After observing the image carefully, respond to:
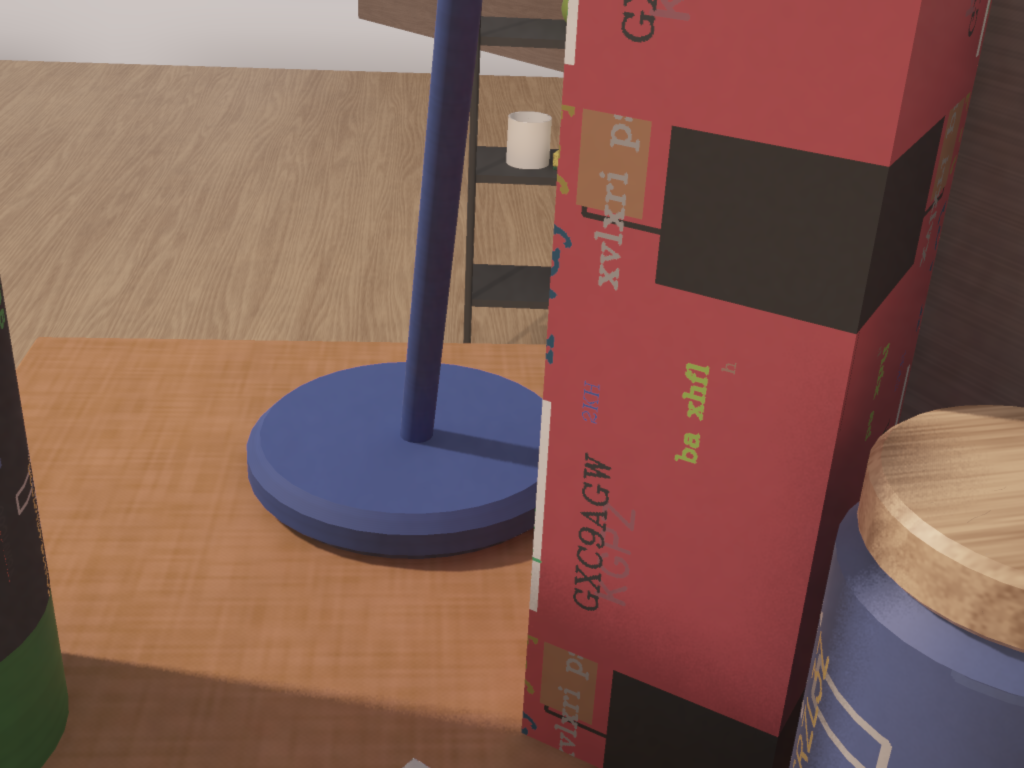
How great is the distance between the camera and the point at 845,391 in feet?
0.797

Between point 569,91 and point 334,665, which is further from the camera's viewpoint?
point 334,665

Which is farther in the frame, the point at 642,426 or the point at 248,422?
the point at 248,422

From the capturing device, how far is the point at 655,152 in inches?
9.60

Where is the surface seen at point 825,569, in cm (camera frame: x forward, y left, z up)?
(28.0, -7.3, -4.3)

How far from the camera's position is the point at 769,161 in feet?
0.763

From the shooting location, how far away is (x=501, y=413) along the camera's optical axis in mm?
454

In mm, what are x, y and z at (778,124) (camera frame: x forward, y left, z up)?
(229, -50, 49)

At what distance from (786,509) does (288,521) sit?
0.198 m

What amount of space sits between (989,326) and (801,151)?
0.092 metres

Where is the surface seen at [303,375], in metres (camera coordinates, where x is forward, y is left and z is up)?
(0.513, 0.089, 0.004)

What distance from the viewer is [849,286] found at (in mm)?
234

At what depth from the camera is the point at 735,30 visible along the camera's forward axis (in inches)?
8.90

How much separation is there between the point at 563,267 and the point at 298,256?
8.871 feet

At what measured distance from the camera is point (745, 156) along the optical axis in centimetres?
23.5

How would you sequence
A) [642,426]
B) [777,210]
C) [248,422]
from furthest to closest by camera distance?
[248,422] > [642,426] > [777,210]

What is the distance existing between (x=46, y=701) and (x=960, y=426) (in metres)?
0.232

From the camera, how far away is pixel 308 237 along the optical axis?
3.018 meters

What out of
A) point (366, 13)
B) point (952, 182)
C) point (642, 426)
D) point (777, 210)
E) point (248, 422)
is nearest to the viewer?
point (777, 210)

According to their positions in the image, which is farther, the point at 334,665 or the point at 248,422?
the point at 248,422

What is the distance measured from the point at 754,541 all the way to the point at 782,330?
2.02 inches

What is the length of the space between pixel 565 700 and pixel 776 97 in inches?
6.60

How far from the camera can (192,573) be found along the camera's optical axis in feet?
1.273
